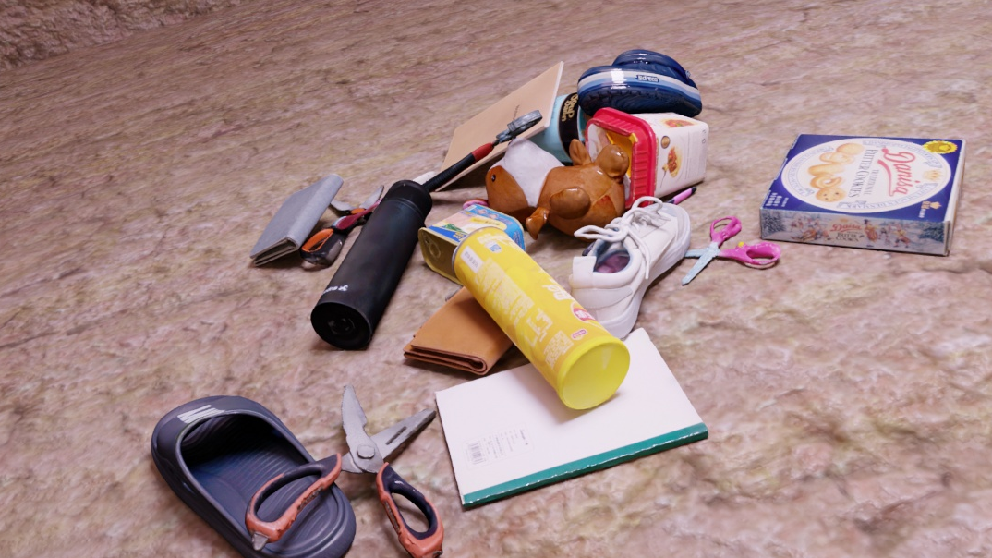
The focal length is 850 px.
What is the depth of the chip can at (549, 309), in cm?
78.9
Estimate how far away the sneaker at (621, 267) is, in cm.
87.2
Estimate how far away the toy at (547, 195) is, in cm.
101.8
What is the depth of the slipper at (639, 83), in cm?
112.1
